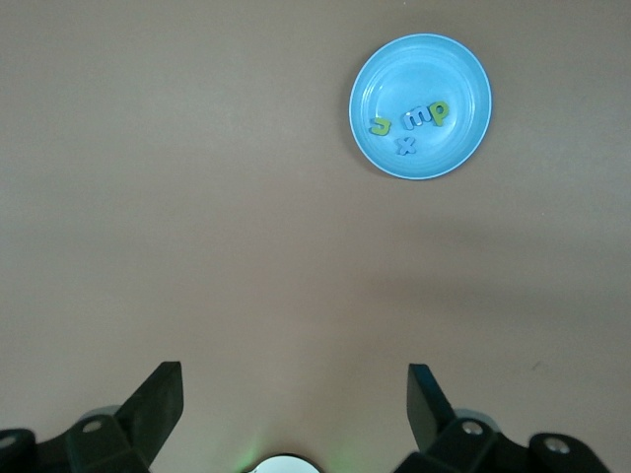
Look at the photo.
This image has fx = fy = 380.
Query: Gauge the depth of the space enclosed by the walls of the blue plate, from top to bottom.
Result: 19 millimetres
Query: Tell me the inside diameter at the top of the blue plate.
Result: 187 millimetres
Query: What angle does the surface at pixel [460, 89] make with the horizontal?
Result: 14°
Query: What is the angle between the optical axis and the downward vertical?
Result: 12°
